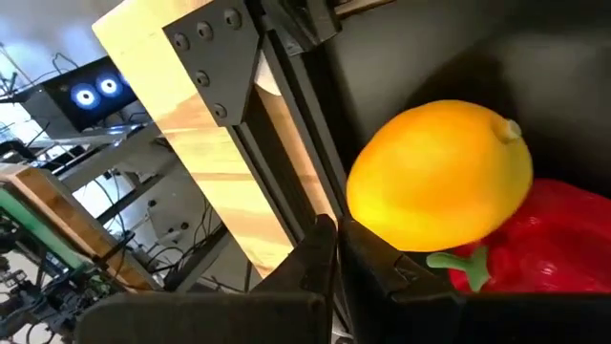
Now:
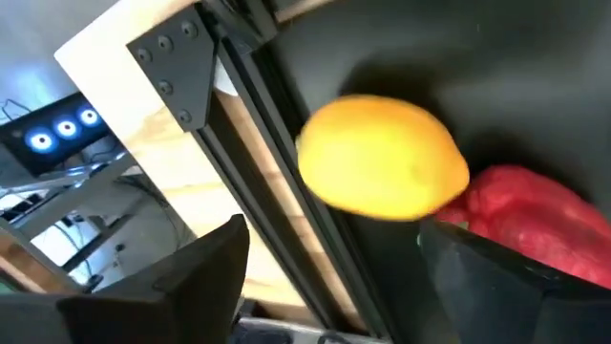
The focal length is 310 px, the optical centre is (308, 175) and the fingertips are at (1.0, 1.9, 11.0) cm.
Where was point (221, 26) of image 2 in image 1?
[269, 18]
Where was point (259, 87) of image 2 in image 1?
[305, 90]
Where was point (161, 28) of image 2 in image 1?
[201, 12]
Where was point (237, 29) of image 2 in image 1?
[288, 25]
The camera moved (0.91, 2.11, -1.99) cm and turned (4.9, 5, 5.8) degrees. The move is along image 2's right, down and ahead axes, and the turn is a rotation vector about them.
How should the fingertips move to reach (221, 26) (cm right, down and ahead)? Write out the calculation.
Same point in image 1: (269, 18)
Lens distortion: small
Corrected for the turn = (269, 18) rotated by (-4.9, -5, -5.8) degrees = (229, 54)
Parallax in y = 54 - 26 = 28 px
Pixels from centre = 54 - 175 = -121 px
Depth = (focal length * move down - pixels from centre * move ahead) / parallax = (310 * 2.11 - (-121) * (-1.99)) / 28 = (654.1 - 240.79) / 28 = 413.31 / 28 = 14.8 cm
Right of the camera = (x - centre x) * depth / focal length = (221 - 308) * 14.8 / 310 = -4.2 cm
Down from the camera = (y - centre y) * depth / focal length = (26 - 175) * 14.8 / 310 = -7.1 cm
From the fingertips = (right, down, depth) - fingertips = (-4.2, -7.1, 14.8) - (1.0, 1.9, 11.0) = (-5.2, -9.0, 3.8) cm
Would the fingertips close on that exact spot? no
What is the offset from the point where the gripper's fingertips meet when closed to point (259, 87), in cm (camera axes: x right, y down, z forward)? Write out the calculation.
Same point in image 1: (305, 90)
Lens distortion: small
Corrected for the turn = (305, 90) rotated by (-4.9, -5, -5.8) degrees = (271, 120)
Parallax in y = 120 - 87 = 33 px
Pixels from centre = 120 - 175 = -55 px
Depth = (focal length * move down - pixels from centre * move ahead) / parallax = (310 * 2.11 - (-55) * (-1.99)) / 33 = (654.1 - 109.45) / 33 = 544.65 / 33 = 16.5 cm
Right of the camera = (x - centre x) * depth / focal length = (259 - 308) * 16.5 / 310 = -2.6 cm
Down from the camera = (y - centre y) * depth / focal length = (87 - 175) * 16.5 / 310 = -4.7 cm
From the fingertips = (right, down, depth) - fingertips = (-2.6, -4.7, 16.5) - (1.0, 1.9, 11.0) = (-3.6, -6.6, 5.5) cm
Would the fingertips close on that exact spot? no
